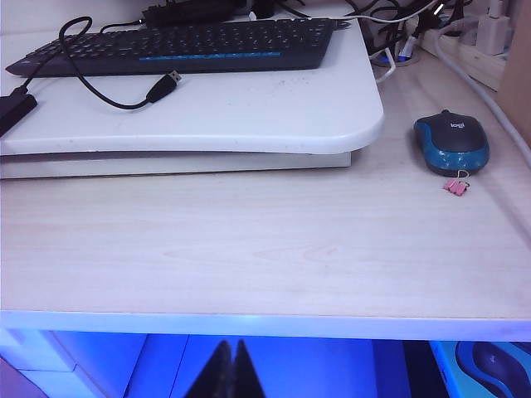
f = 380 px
Suppose the image is mirrored across its vertical midline. Is the blue mouse then right or left of centre?
left
If the image were cropped to keep only x < width / 2, would the pink clip be cut out?
yes
Would a small rightward step of the gripper, as seen by the wrist camera, shrink its side-to-side gap to the blue mouse?
yes
Sweeping your eyes across from the right edge, would the pink clip be seen after or before the midpoint?
before
